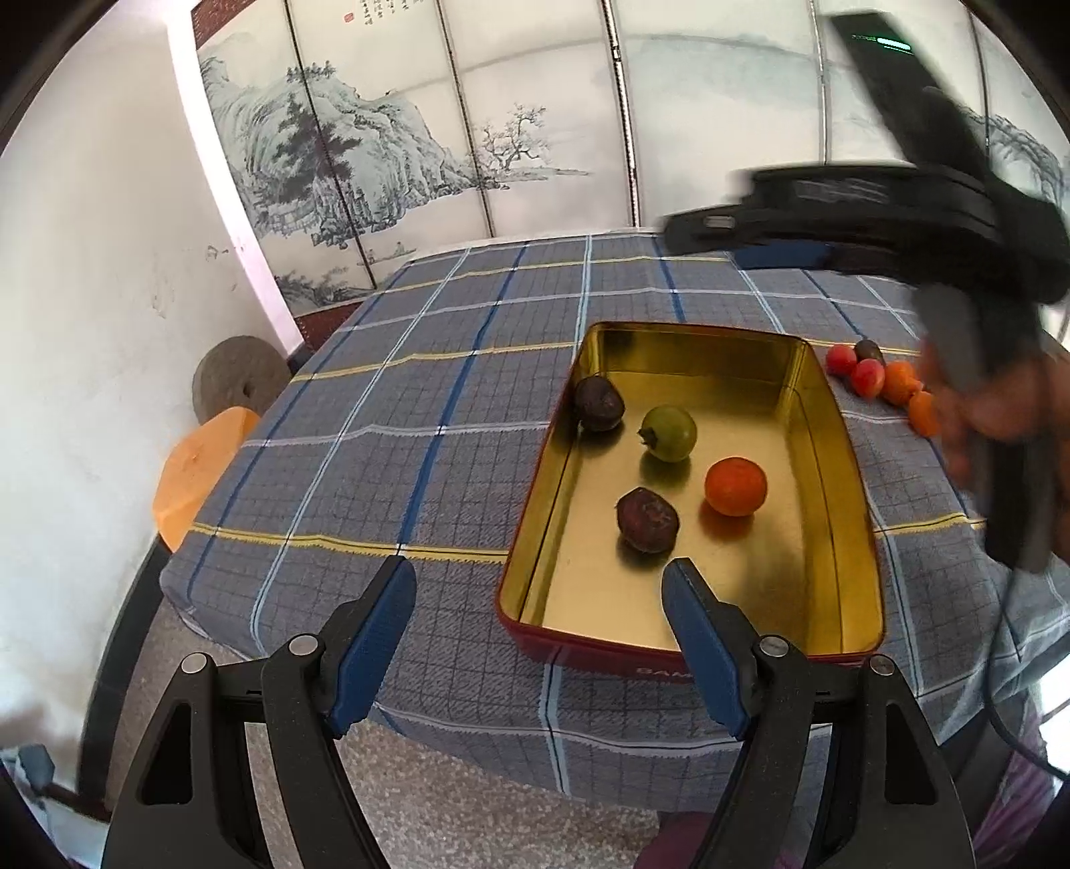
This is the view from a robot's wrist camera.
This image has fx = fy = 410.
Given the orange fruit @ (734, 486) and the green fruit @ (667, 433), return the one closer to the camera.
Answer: orange fruit
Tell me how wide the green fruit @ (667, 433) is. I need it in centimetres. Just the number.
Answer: 3.6
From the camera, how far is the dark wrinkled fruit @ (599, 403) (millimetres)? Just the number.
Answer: 273
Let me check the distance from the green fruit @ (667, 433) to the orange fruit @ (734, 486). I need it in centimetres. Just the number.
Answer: 5.5
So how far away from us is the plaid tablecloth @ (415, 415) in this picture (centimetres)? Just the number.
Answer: 34.1
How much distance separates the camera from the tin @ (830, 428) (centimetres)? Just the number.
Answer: 21.4
